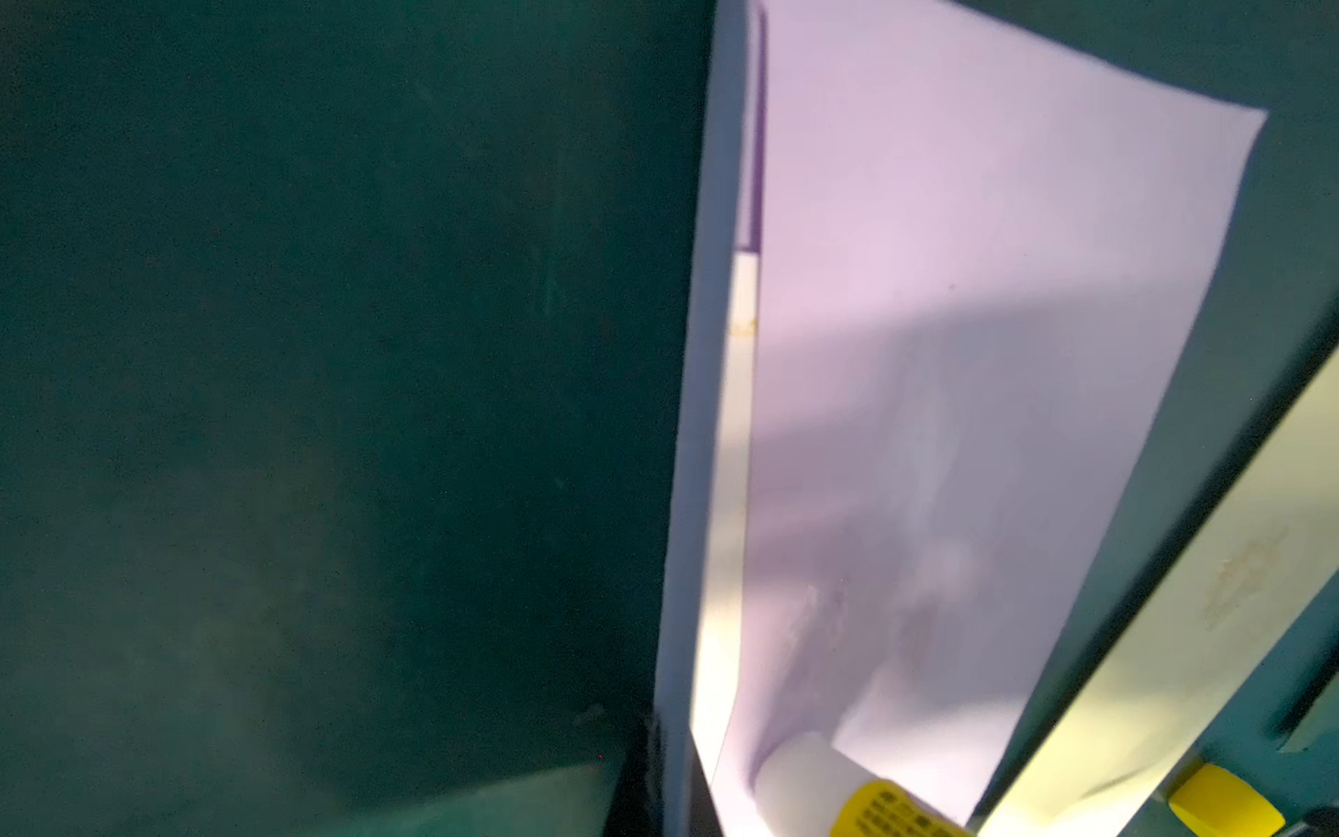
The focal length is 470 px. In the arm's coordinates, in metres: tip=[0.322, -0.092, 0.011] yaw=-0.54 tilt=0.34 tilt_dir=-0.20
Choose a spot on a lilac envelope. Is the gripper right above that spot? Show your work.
Lilac envelope: at (979, 291)
Spot straight below the gripper: (661, 710)
Offset right in the image ≈ 0.056 m
Offset up in the image ≈ 0.076 m
Image right, in the arm's axes = (cos(yaw), sin(yaw)) = (cos(-0.54), sin(-0.54)) = (0.858, -0.514)
Image up, in the arm's axes = (-sin(yaw), cos(yaw)) = (0.514, 0.858)
Move = offset right * image right + offset up * image up = 0.056 * (0.858, -0.514) + 0.076 * (0.514, 0.858) = (0.087, 0.036) m
New position = tip + move = (0.322, -0.092) + (0.087, 0.036) = (0.409, -0.056) m
Distance to move = sqrt(0.087^2 + 0.036^2) = 0.094 m
Lined up (within 0.02 m)? 0.094 >= 0.02, so no
